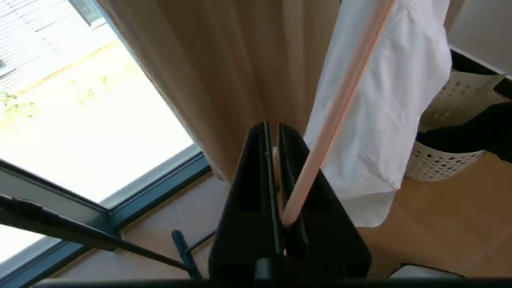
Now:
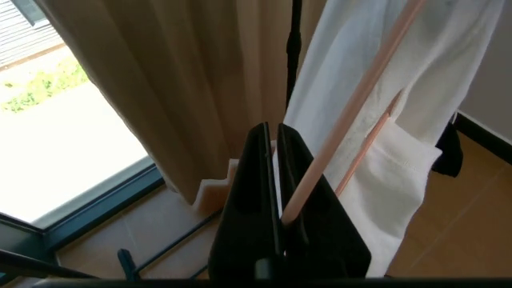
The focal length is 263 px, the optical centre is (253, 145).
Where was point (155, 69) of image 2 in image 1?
[203, 61]
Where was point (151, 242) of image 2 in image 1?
[201, 225]
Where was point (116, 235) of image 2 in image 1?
[170, 217]
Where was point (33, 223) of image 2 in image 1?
[100, 203]
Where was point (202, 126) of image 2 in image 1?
[247, 115]
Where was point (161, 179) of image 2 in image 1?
[208, 166]
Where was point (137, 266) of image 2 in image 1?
[189, 246]
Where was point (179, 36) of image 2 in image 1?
[226, 28]
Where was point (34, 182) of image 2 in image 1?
[100, 168]
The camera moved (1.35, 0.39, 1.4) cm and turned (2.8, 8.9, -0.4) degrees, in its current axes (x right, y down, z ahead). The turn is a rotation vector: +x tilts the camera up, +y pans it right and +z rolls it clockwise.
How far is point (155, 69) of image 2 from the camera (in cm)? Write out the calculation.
Same point in image 1: (203, 61)
Lens distortion: small
With the camera's turn undone = (203, 61) rotated by (-2.8, -8.9, 0.4) degrees = (161, 71)
Parallax in x = 161 - 155 = 6 px, too small to triangulate
Depth by eye ≈ 74.0 cm
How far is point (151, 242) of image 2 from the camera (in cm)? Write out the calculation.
Same point in image 1: (201, 225)
Lens distortion: small
With the camera's turn undone = (201, 225) rotated by (-2.8, -8.9, 0.4) degrees = (155, 243)
Parallax in x = 155 - 151 = 4 px, too small to triangulate
Depth by eye ≈ 117.8 cm
